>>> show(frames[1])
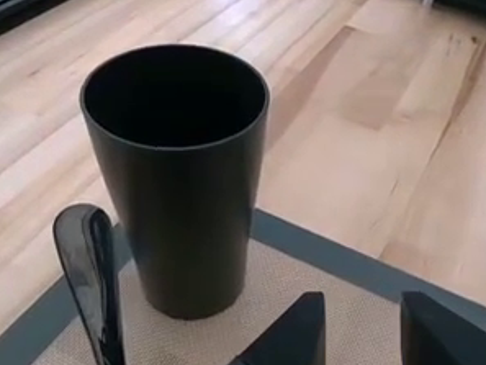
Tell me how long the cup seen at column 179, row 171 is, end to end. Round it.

around 0.14 metres

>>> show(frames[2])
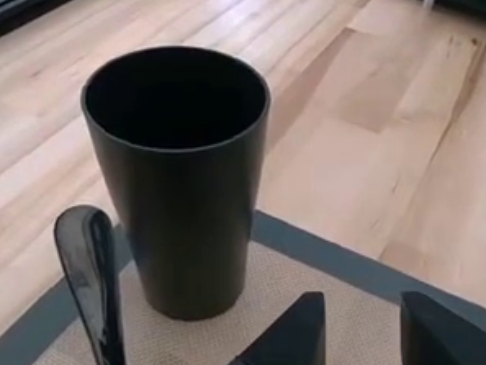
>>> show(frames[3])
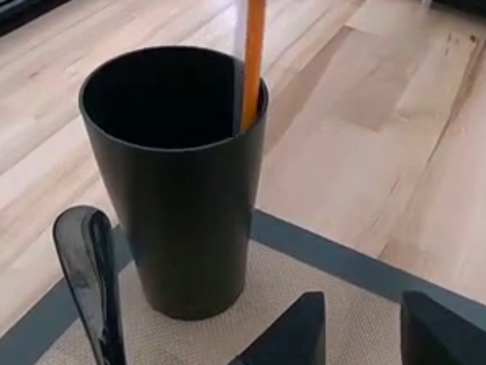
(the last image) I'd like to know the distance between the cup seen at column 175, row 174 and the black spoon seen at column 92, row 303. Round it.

around 0.06 metres

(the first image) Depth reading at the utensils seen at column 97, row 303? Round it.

around 0.18 metres

